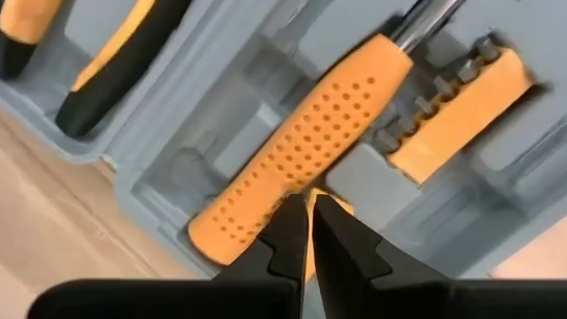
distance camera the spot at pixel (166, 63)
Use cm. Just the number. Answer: 11.9
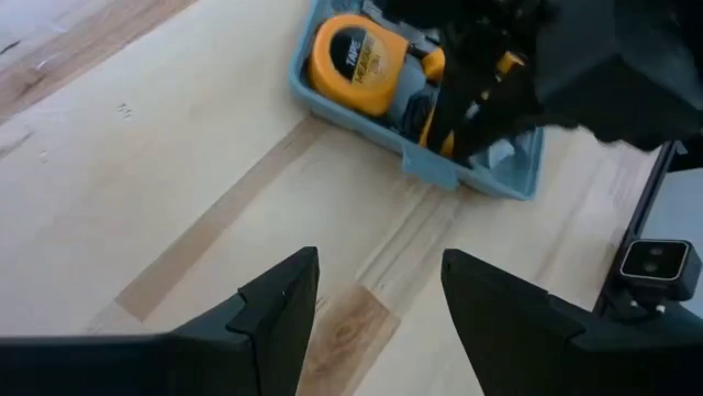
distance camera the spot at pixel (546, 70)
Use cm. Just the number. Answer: 14.1
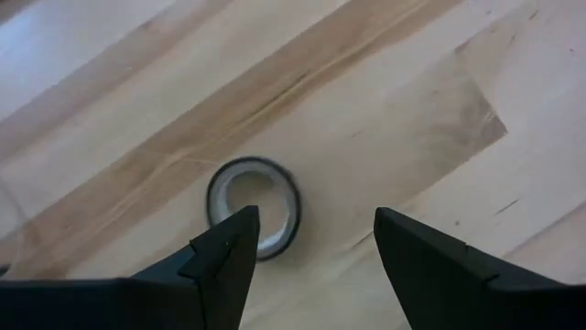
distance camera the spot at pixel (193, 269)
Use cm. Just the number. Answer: 6.1
